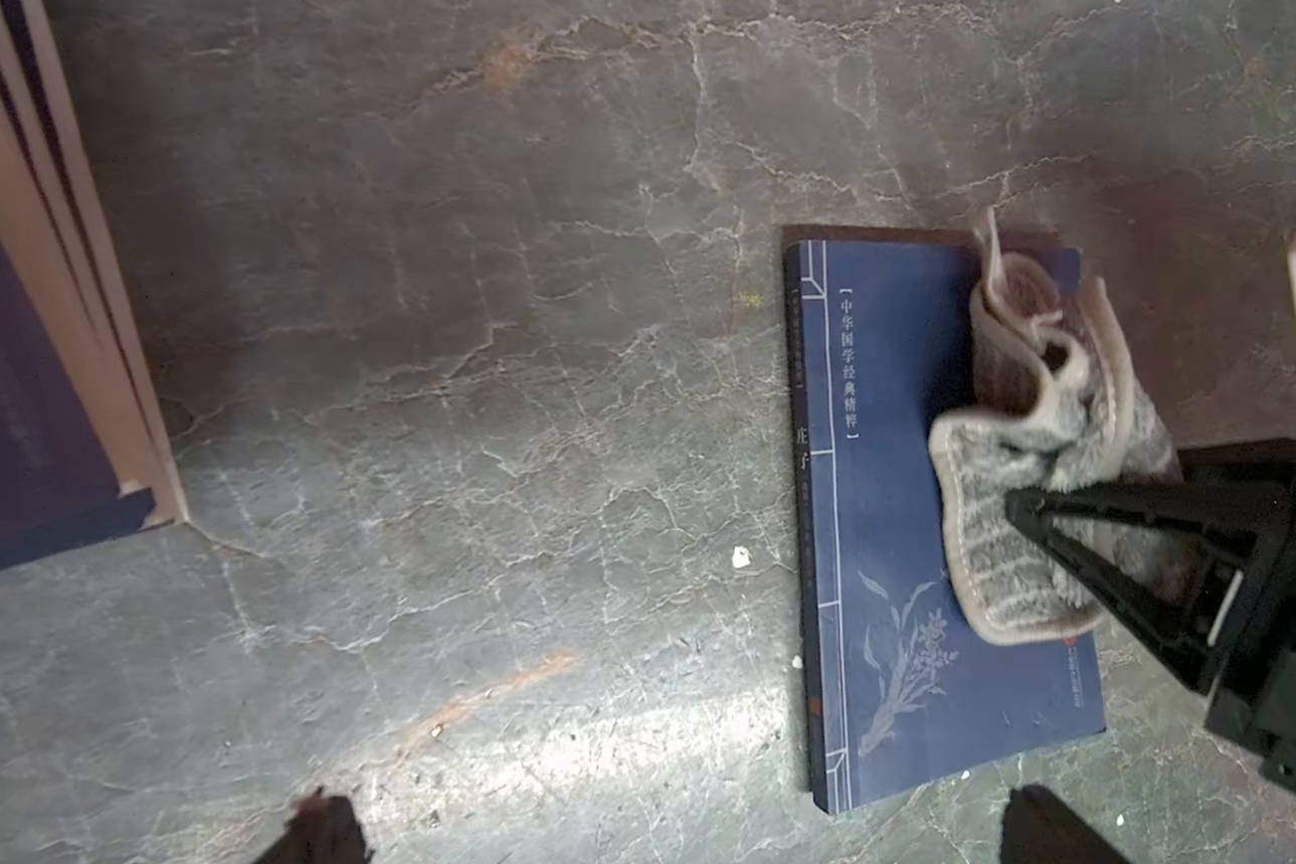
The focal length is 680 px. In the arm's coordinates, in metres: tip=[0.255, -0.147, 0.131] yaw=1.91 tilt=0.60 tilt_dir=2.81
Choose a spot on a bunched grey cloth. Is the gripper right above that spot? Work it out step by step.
Bunched grey cloth: at (1015, 450)
Going straight down, the gripper lands at: (529, 614)
Gap right in the picture: about 0.162 m
Gap up in the picture: about 0.046 m
Picture right, in the arm's axes = (cos(yaw), sin(yaw)) = (cos(1.91), sin(1.91)) = (-0.333, 0.943)
Picture up, in the arm's axes = (-sin(yaw), cos(yaw)) = (-0.943, -0.333)
Move = gap right * picture right + gap up * picture up = 0.162 * (-0.333, 0.943) + 0.046 * (-0.943, -0.333) = (-0.097, 0.137) m
Goal = tip + move = (0.255, -0.147) + (-0.097, 0.137) = (0.158, -0.010) m
Length of the move = sqrt((-0.097)^2 + 0.137^2) = 0.168 m
Lined up (within 0.02 m)? 0.168 >= 0.02, so no
